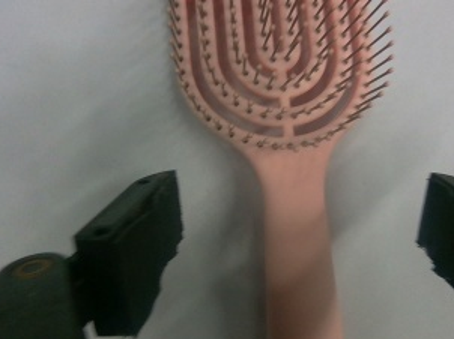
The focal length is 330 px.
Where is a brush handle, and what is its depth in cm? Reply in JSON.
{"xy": [298, 248], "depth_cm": 10.4}
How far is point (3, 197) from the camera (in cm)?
11.8
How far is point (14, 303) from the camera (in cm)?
5.4
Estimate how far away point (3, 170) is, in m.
0.117
